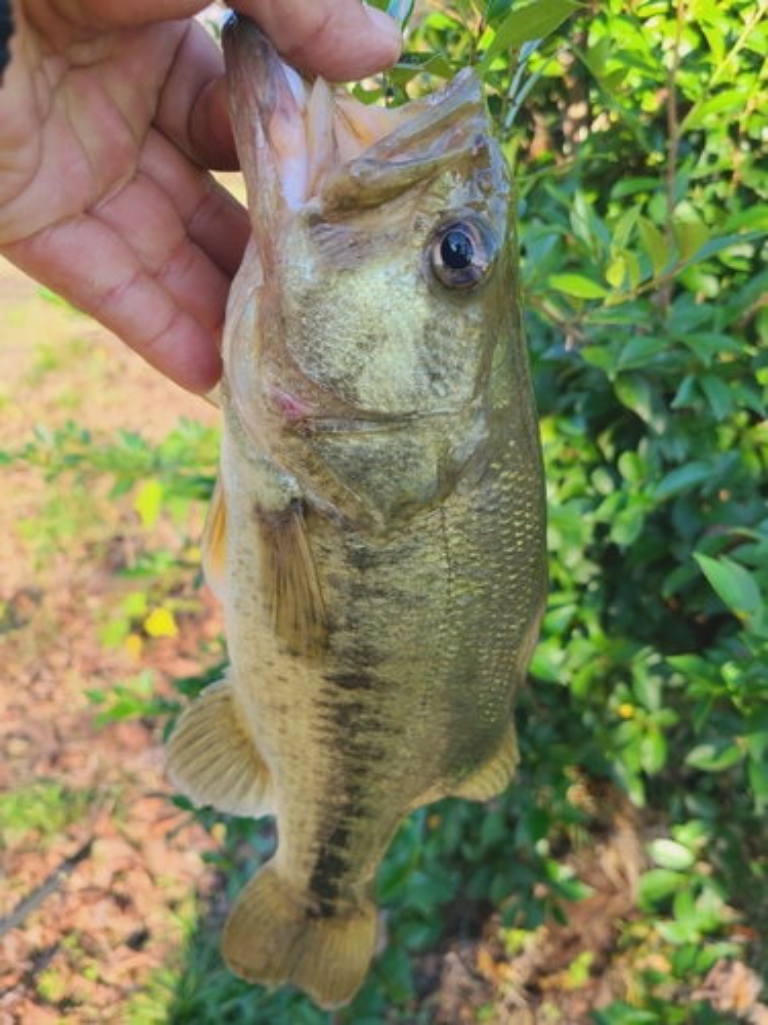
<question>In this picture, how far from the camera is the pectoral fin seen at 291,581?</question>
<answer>~291 mm</answer>
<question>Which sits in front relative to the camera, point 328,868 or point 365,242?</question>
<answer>Point 365,242</answer>
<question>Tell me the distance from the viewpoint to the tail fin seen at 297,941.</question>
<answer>~359 mm</answer>
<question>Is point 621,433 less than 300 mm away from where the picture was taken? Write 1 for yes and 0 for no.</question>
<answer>0</answer>
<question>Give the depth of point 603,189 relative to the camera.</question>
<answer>~435 mm</answer>
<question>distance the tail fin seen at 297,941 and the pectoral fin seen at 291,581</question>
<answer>~138 mm</answer>
